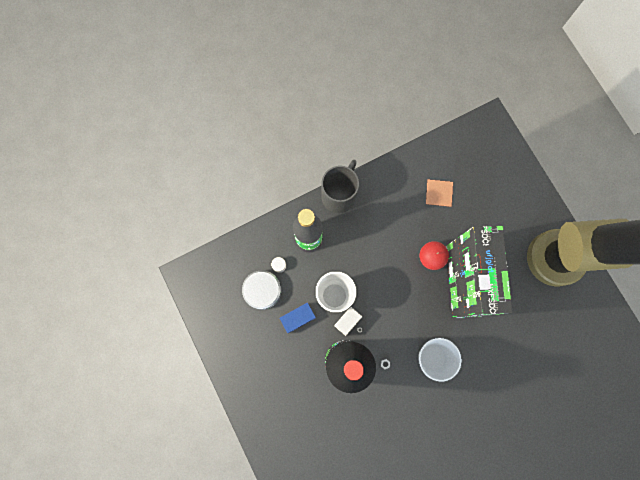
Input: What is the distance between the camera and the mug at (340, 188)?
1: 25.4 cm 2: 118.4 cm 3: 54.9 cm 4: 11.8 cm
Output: 2
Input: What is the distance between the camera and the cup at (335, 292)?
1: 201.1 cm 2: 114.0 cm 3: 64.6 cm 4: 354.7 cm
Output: 2
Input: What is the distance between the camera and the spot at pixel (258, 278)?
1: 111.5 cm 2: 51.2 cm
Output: 1
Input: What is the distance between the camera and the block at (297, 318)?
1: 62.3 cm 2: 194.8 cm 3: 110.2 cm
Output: 3
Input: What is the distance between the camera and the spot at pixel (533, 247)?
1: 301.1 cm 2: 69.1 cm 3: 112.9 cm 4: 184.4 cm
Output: 3
